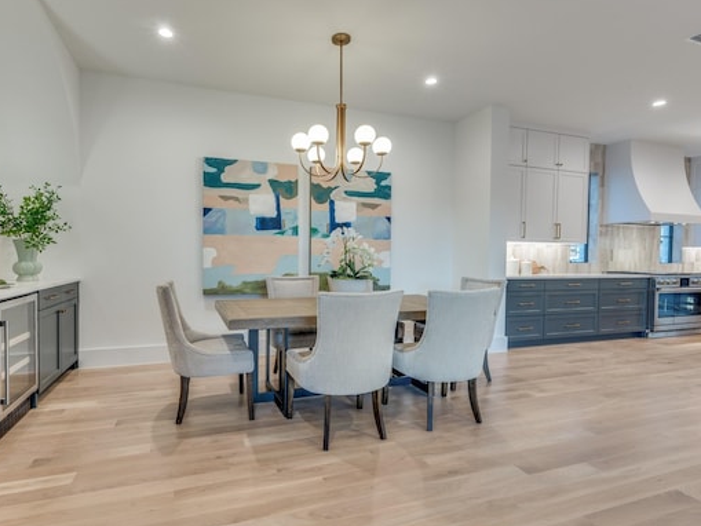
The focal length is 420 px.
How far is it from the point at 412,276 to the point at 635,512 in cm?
354

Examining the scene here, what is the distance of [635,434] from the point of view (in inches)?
109

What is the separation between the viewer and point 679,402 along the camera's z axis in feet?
11.1

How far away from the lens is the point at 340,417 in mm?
2960

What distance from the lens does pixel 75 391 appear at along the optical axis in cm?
334

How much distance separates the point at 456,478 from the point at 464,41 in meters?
3.11

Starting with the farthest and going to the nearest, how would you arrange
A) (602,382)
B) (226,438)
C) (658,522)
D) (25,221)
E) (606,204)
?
(606,204) > (602,382) > (25,221) > (226,438) > (658,522)

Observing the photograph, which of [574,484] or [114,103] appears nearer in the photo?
[574,484]

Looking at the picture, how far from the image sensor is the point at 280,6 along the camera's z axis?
9.44 ft

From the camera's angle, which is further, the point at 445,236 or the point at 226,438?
the point at 445,236

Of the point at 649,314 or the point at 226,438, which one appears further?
the point at 649,314

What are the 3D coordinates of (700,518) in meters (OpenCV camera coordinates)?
(1.53, 1.12, 1.91)

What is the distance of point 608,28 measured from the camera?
3162 millimetres

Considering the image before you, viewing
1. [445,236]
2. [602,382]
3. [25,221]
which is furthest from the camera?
[445,236]

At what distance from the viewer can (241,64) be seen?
3.76m

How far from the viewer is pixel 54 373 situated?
3302mm

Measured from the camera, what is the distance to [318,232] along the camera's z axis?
4.72m

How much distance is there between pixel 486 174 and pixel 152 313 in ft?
12.9

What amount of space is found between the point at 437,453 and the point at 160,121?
3.85 meters

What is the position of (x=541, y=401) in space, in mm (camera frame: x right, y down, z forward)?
(1493, 1083, 3372)

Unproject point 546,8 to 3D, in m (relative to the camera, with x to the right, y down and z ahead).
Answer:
(1.33, -1.73, 2.92)

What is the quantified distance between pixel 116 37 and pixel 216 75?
90 cm

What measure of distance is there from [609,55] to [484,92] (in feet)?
3.76
